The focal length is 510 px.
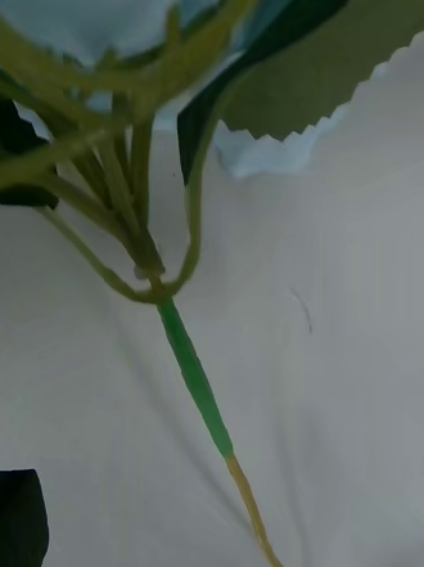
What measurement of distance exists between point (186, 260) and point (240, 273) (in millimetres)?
16

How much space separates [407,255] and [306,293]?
34mm

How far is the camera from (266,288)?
149mm

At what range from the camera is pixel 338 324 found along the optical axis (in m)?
0.157

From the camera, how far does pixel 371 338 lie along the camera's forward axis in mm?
161

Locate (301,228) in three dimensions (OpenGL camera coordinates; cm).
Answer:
(2.6, 1.6, -14.3)

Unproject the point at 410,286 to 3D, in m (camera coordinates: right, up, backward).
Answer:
(0.062, -0.001, -0.156)

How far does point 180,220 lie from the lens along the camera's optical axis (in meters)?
0.138

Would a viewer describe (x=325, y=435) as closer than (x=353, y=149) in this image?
No

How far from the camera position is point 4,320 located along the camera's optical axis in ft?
0.469

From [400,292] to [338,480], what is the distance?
0.238 ft

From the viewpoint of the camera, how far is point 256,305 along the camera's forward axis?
0.496ft

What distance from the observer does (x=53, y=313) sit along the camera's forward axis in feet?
0.471

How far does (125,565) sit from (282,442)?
0.226 feet

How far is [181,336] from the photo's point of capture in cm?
15.2

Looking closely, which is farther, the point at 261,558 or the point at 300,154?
the point at 261,558

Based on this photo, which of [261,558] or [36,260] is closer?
[36,260]

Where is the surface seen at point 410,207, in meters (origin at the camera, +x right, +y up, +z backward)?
(0.059, 0.022, -0.145)

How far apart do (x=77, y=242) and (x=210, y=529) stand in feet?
0.365

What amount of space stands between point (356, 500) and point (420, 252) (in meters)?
0.095

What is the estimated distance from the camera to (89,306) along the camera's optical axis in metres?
0.144
